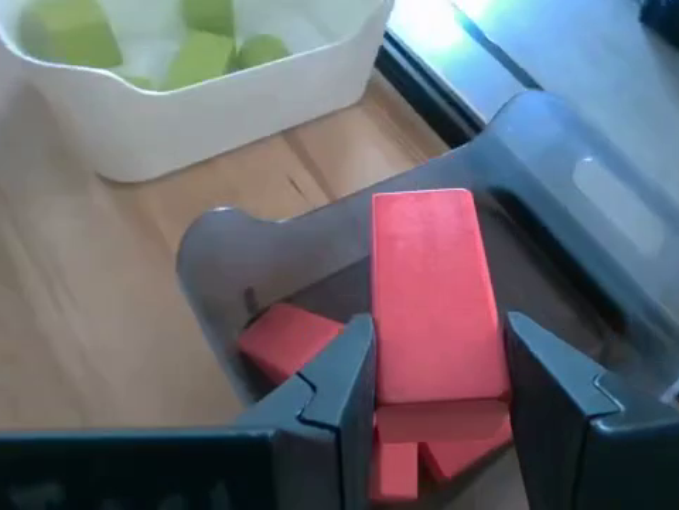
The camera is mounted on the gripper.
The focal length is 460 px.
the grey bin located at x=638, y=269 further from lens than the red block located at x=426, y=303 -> Yes
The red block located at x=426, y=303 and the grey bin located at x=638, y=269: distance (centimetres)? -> Around 17.4 centimetres
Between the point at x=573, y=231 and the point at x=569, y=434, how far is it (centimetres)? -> Around 20.7 centimetres
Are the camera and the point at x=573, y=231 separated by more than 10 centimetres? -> Yes
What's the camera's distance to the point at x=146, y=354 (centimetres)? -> Around 22.2 centimetres
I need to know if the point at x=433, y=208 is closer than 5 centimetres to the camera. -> No
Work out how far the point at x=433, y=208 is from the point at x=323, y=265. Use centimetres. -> Around 12.4 centimetres
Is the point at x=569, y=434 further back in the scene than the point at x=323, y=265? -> No
